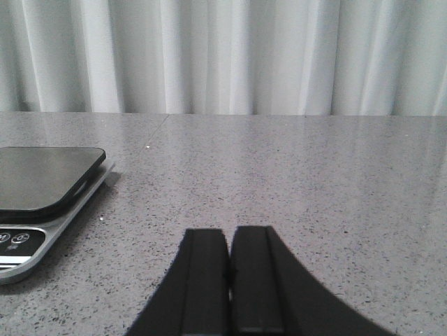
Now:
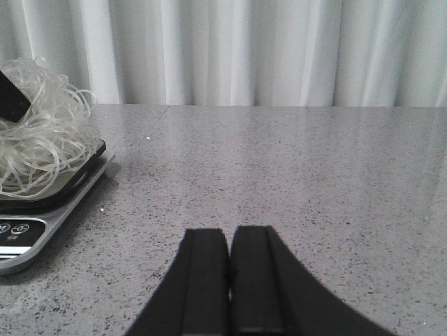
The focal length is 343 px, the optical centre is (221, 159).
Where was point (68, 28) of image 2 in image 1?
[69, 38]
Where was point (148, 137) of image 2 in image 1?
[147, 146]
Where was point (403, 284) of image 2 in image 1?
[400, 293]
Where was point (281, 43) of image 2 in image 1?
[279, 53]
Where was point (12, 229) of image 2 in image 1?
[13, 239]
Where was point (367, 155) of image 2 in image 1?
[365, 164]
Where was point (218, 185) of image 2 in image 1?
[217, 193]
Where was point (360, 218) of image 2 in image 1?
[357, 227]
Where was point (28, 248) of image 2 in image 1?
[28, 258]
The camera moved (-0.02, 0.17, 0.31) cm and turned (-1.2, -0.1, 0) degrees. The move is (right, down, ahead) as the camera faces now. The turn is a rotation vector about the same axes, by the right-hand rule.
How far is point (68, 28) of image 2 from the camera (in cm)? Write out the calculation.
Match in image 1: (69, 38)
Lens distortion: small
Corrected for the turn = (69, 38) rotated by (1.2, 0.1, 0) degrees = (69, 30)
Parallax in y = 30 − 28 = 2 px, too small to triangulate
Estimated depth ≈ 69.8 cm
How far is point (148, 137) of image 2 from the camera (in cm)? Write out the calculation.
Match in image 1: (147, 146)
Lens distortion: small
Corrected for the turn = (147, 146) rotated by (1.2, 0.1, 0) degrees = (148, 139)
Parallax in y = 139 − 137 = 2 px, too small to triangulate
Estimated depth ≈ 50.8 cm
